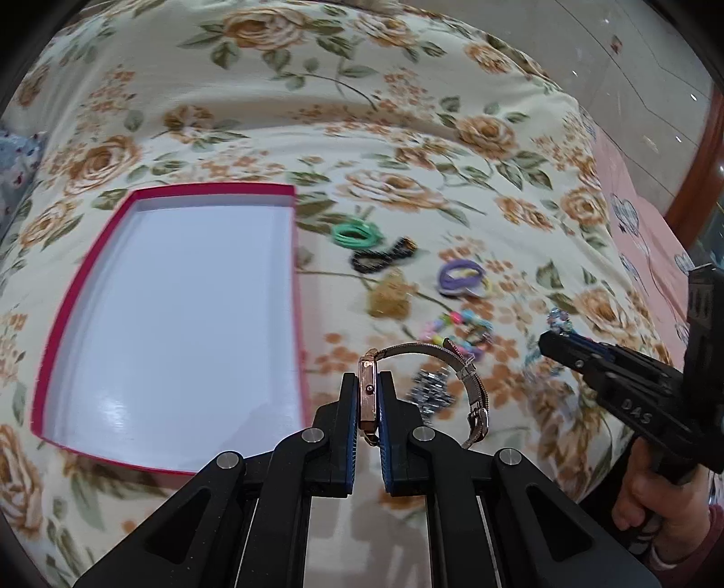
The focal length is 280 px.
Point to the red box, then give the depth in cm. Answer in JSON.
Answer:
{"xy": [299, 290], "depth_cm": 23.1}

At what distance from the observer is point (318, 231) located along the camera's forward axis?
0.294 m

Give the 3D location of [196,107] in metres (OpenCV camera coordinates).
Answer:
(-0.312, -0.370, 0.336)

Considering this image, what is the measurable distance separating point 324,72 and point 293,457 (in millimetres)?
610

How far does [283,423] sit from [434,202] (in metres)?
0.341

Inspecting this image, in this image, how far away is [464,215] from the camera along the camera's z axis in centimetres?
36.4

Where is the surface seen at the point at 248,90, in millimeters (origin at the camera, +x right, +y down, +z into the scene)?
(-220, -407, 363)

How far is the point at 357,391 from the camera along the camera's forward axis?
107mm

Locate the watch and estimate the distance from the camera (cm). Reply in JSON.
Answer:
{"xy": [368, 394], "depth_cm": 10.8}

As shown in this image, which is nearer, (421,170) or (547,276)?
(547,276)

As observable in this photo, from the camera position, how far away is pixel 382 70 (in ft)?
1.404

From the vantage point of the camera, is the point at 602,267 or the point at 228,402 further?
the point at 602,267

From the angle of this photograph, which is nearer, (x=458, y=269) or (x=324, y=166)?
(x=458, y=269)

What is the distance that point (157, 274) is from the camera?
20.0cm

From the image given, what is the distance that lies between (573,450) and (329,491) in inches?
8.76

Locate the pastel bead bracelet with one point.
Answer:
(457, 326)

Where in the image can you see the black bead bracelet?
(385, 258)

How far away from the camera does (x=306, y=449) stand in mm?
73

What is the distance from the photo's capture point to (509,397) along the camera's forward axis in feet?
0.625

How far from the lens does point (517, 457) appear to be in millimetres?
63

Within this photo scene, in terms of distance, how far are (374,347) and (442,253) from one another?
0.516 feet

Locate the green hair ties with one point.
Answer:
[358,233]
